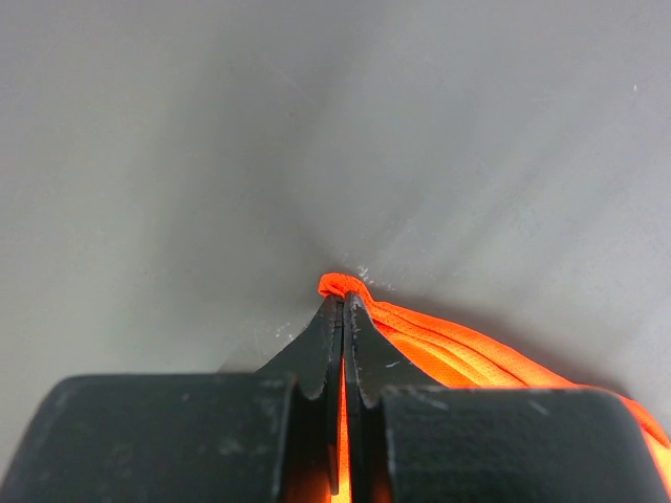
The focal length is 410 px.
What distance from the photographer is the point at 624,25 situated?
13.9cm

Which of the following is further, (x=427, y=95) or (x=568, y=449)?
(x=427, y=95)

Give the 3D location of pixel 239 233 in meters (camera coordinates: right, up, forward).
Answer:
(-0.034, 0.006, 0.138)

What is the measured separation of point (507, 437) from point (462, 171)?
0.13m

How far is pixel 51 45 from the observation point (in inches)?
4.34

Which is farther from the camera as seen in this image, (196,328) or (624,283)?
(624,283)

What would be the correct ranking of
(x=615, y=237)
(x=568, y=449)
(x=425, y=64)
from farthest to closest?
(x=615, y=237)
(x=425, y=64)
(x=568, y=449)

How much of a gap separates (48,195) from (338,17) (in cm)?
10.2

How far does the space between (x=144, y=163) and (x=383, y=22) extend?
0.09m

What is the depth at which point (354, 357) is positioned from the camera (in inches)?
3.48

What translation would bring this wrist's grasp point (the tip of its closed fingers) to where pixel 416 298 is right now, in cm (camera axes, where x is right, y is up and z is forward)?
(2.9, 0.1, 1.1)

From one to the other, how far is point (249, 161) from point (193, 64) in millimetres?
32

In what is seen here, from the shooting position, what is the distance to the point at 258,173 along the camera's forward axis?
0.434 feet

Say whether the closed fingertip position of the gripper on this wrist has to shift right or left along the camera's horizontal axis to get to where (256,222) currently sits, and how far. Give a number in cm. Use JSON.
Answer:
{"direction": "left", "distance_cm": 2.9}

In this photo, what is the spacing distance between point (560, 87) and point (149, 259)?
0.502 feet

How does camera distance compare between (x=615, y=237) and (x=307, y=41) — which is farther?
(x=615, y=237)

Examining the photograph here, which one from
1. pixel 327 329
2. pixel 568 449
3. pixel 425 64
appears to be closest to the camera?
pixel 568 449

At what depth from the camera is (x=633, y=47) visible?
14.3 centimetres

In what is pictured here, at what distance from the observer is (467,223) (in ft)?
0.50

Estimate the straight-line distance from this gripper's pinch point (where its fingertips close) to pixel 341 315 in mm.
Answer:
29

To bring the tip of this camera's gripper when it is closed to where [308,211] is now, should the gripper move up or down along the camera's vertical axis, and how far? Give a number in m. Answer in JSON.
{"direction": "up", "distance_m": 0.033}

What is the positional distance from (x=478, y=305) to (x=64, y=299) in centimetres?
15.2

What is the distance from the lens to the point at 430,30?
128 mm

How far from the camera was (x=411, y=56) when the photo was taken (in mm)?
129

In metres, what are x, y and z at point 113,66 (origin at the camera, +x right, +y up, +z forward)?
(-0.064, 0.053, 0.115)

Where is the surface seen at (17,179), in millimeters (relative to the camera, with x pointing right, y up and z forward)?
(-95, 21, 119)

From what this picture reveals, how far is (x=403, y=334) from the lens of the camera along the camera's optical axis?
0.16 metres
